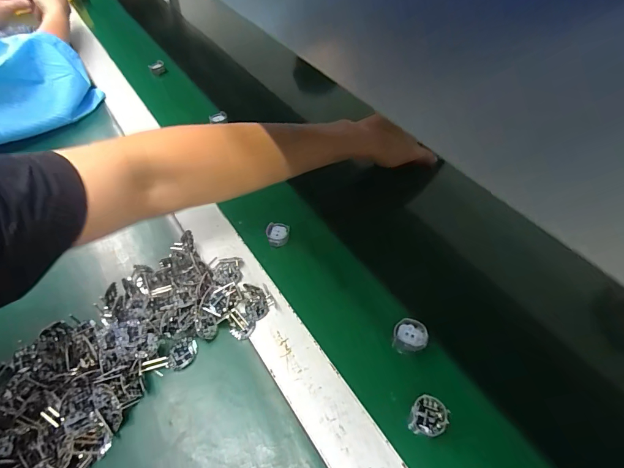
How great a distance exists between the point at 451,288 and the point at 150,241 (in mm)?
666

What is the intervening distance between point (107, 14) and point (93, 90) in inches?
15.35

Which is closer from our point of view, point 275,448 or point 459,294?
point 275,448

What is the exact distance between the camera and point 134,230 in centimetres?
39.6

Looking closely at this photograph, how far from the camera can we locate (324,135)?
1.256 feet

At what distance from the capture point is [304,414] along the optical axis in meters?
0.29

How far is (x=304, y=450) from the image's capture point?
279 millimetres

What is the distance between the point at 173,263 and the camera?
0.36m

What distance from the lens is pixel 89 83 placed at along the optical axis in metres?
0.56

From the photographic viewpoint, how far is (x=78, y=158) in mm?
253

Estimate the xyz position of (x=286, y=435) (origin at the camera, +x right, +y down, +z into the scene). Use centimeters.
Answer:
(-2.1, 16.0, 28.5)

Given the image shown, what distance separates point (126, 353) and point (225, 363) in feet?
0.28

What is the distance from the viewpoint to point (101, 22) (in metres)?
0.81

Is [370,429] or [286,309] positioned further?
[286,309]

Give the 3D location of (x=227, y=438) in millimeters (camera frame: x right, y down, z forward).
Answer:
(-68, 163, 283)

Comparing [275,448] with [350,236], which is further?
[350,236]

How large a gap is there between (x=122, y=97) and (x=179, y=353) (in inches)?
20.29

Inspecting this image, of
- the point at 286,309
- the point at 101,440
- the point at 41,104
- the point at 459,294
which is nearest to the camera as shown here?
the point at 101,440

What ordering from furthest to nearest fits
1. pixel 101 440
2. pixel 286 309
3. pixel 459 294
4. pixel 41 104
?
pixel 459 294
pixel 41 104
pixel 286 309
pixel 101 440

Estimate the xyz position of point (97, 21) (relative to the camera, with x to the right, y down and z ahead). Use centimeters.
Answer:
(-51.0, -50.5, 81.4)

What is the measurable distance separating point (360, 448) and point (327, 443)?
25 mm

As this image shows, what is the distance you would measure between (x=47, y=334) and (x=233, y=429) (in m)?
0.19

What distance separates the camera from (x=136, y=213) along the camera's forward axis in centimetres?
29.7
